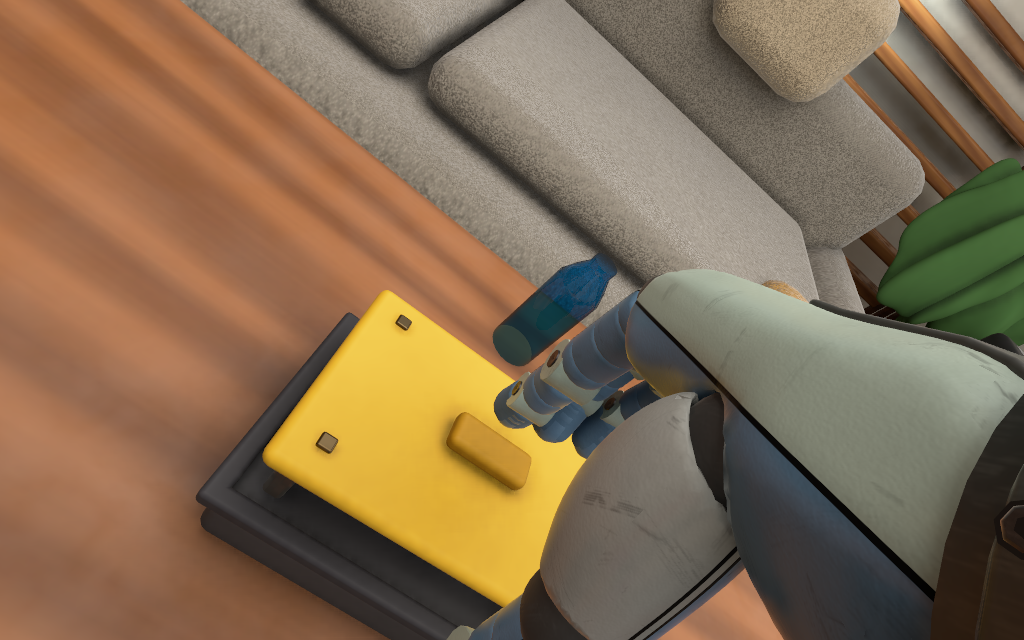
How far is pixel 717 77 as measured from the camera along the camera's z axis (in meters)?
1.693

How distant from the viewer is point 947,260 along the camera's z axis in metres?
1.813

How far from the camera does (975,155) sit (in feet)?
7.211

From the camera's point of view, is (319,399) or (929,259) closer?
(319,399)

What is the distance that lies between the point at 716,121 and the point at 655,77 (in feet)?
0.792

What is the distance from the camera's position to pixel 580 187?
1093mm

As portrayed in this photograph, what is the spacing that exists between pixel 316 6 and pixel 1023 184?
6.822 ft

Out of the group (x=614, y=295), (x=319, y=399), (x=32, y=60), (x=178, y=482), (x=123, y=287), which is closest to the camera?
(x=319, y=399)

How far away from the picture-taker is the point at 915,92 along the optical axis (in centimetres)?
212.5

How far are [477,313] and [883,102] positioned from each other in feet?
8.896

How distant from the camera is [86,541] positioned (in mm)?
188

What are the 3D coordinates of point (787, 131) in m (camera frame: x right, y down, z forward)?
(0.861, -0.589, 1.732)

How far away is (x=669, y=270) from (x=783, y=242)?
68.6cm

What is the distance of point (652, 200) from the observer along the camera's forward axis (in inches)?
47.29

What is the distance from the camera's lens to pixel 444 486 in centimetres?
20.1

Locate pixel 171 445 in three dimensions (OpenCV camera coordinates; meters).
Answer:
(-0.134, 0.049, 0.218)

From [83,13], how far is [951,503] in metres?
0.422

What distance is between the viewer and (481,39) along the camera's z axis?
1141mm

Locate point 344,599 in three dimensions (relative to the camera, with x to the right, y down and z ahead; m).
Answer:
(-0.064, 0.107, 0.212)

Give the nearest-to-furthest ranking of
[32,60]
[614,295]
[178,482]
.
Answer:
[178,482], [32,60], [614,295]

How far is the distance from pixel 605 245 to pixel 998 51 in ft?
7.060

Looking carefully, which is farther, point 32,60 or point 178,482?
point 32,60
